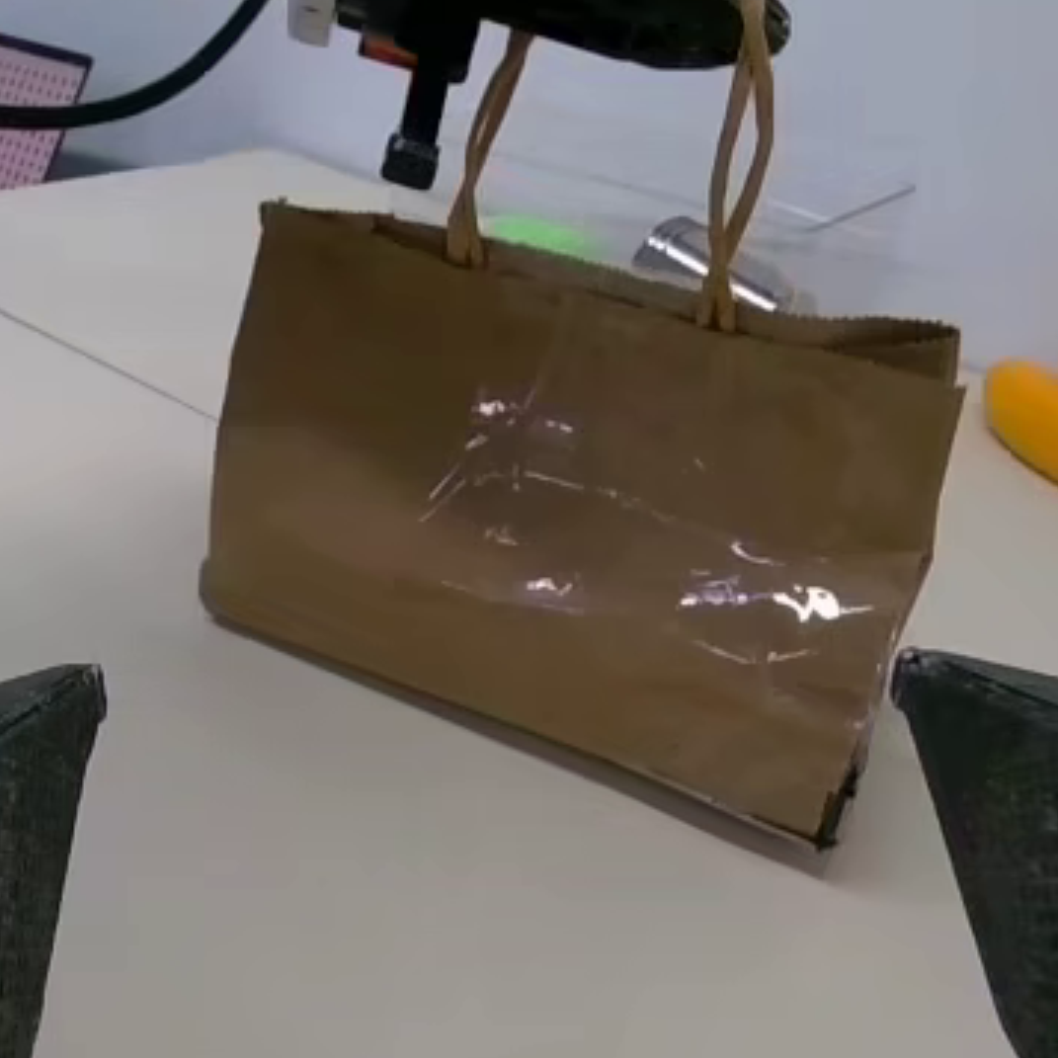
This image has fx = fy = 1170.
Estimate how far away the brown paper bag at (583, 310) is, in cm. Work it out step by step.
Physical size ≈ 19.9 cm
Edges: (279, 205), (950, 438)
Size in the image = √((950 - 279)² + (438 - 205)²) = 710 px
Distance from the camera = focal length × physical size / size in the image = 1170 × 19.9 / 710 = 32.8 cm
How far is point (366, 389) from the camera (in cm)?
35.0
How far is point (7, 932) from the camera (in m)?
0.079
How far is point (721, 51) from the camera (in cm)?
28.7
